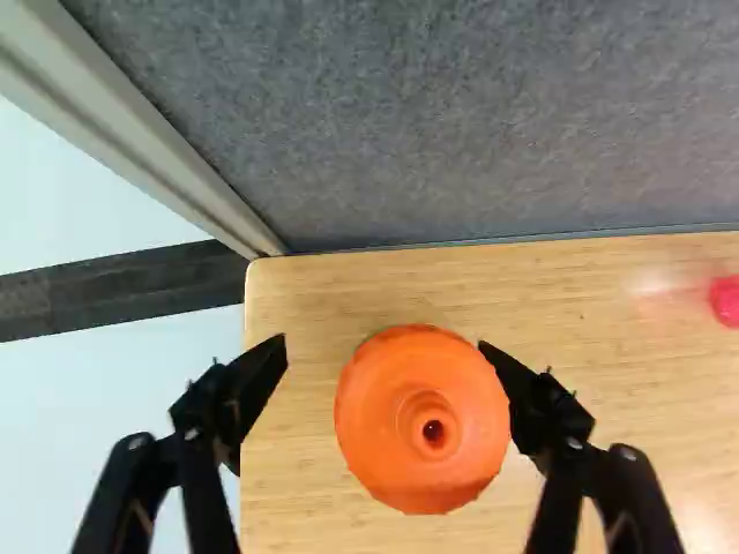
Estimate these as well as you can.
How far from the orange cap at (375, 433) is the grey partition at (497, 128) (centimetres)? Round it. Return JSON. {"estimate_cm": 19}
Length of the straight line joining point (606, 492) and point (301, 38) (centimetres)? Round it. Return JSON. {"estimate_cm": 21}
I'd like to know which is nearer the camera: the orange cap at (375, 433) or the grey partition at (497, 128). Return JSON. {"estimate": "orange cap"}
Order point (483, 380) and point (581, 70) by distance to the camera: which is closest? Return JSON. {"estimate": "point (483, 380)"}
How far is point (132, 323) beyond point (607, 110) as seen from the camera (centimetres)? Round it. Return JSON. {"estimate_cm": 81}
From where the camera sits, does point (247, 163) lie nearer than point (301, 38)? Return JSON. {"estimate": false}
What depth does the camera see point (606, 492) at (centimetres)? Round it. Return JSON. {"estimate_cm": 10}
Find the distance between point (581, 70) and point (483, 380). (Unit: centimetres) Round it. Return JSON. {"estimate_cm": 16}
